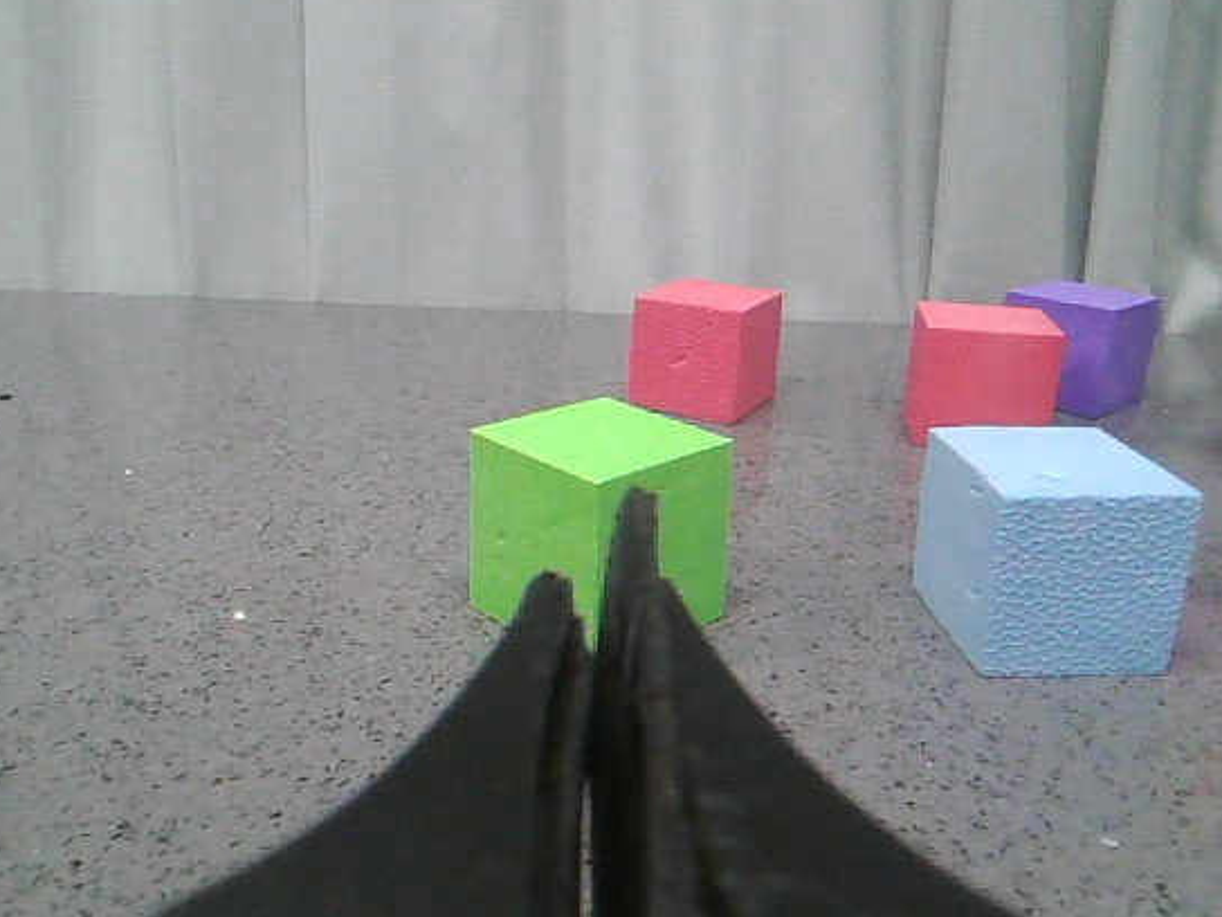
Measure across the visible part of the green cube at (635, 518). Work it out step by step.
True size ≈ 8.1 cm
Edges: (472, 518), (728, 518)
Size in the image = 728 - 472 = 256 px
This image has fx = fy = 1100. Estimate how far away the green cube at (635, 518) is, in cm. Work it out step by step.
Depth = focal length × true size / size in the image = 1100 × 8.1 / 256 = 34.8 cm
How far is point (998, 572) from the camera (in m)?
0.324
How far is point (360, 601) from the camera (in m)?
0.364
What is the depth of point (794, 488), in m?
0.476
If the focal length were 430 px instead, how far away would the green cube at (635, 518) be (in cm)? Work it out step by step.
Depth = focal length × true size / size in the image = 430 × 8.1 / 256 = 13.6 cm
